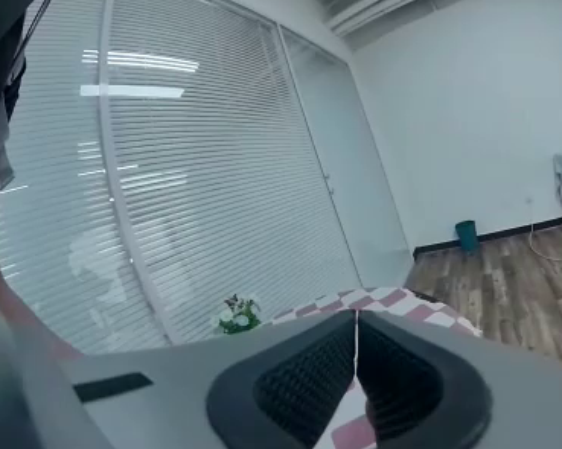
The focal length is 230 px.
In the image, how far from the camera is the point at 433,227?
85.67 inches

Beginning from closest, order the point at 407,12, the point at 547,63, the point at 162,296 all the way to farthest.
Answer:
1. the point at 162,296
2. the point at 547,63
3. the point at 407,12

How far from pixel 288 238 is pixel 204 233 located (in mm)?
417

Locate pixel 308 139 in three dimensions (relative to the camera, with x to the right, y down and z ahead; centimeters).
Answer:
(15.5, -54.2, 141.4)

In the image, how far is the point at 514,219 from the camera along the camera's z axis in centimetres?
154.4

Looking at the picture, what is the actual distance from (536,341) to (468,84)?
7.634 feet

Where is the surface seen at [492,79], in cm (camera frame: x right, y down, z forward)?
(194.2, -142.6, 131.7)

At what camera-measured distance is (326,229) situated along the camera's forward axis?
1.369 meters

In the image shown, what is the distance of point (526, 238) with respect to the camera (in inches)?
55.48

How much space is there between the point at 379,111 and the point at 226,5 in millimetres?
1867

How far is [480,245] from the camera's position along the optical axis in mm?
1801

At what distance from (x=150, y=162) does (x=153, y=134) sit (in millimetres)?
105

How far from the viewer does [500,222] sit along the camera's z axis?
65.13 inches

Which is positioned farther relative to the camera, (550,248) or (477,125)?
(477,125)

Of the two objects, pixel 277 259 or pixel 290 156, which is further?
pixel 290 156

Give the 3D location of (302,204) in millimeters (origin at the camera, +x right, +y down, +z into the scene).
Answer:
(114, -108, 1277)

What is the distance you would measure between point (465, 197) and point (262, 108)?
213.2 centimetres

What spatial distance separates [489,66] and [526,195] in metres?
1.413

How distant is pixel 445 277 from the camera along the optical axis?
1.681m

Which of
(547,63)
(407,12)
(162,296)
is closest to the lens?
(162,296)

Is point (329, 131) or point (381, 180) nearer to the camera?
point (329, 131)

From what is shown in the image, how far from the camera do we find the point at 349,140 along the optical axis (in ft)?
5.852

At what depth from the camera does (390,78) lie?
203.7 cm
